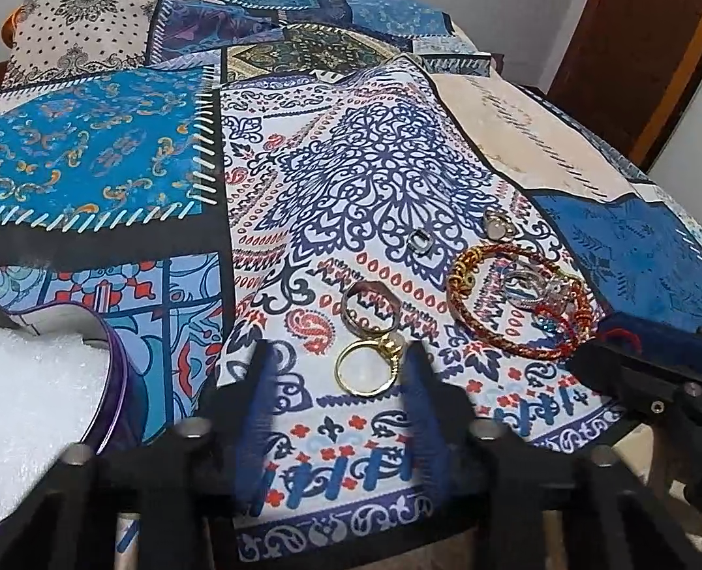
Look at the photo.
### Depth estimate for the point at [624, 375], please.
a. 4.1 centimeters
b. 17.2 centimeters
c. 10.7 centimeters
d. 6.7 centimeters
c

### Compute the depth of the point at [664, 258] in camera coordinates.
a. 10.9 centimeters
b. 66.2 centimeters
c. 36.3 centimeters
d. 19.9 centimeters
d

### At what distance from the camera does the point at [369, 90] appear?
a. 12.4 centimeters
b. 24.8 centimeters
b

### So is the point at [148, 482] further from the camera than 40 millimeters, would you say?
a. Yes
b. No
a

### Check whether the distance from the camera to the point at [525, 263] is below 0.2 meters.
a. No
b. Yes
b

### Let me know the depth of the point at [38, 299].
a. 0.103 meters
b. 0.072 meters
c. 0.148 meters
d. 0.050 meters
c

